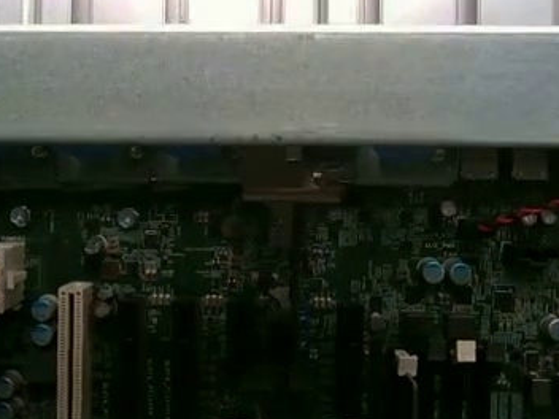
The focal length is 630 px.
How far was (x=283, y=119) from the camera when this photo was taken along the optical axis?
0.283 feet

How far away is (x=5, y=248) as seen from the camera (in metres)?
0.218

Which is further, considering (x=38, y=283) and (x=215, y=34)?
(x=38, y=283)

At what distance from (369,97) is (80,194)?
17.3 cm

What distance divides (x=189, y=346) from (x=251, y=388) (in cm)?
2.8

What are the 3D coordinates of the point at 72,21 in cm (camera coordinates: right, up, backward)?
(-8.5, 7.8, -24.9)

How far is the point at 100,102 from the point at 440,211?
173mm

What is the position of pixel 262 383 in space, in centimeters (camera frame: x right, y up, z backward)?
(-0.7, -6.5, -23.9)

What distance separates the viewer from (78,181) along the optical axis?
0.421 ft

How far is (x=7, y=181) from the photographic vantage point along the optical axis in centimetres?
12.9

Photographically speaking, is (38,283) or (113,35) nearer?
(113,35)

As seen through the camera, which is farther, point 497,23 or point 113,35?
point 497,23

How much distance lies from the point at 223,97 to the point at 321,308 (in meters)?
0.163

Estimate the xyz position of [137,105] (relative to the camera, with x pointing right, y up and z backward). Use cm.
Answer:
(-2.0, 1.5, -8.6)

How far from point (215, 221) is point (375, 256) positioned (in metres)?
0.062

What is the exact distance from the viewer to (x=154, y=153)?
0.125 metres

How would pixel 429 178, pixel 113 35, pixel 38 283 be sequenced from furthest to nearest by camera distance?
1. pixel 38 283
2. pixel 429 178
3. pixel 113 35

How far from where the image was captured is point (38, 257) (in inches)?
9.27

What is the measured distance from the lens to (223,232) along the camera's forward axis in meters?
0.237

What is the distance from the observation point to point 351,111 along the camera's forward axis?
0.284 ft

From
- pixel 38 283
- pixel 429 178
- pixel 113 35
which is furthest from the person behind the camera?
pixel 38 283

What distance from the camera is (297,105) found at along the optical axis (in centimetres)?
8.6
